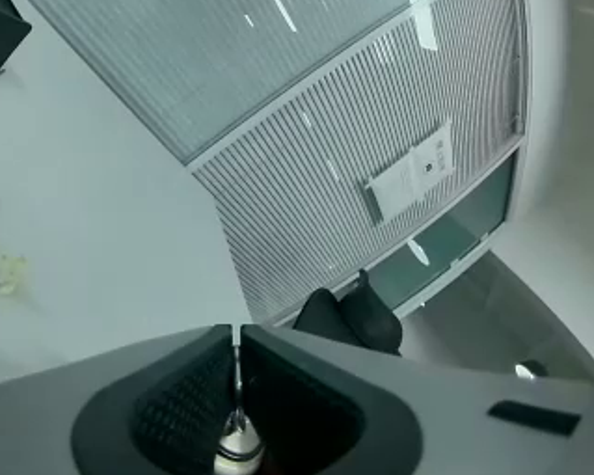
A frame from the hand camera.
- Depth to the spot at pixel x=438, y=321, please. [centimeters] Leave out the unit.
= 328
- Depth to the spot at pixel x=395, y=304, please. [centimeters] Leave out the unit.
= 227
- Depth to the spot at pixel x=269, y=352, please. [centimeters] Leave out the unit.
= 9
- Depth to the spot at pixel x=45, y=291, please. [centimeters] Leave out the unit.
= 17
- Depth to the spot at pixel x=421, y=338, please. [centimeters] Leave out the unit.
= 328
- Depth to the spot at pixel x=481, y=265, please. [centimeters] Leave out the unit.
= 276
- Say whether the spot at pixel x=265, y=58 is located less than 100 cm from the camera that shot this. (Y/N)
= Y.
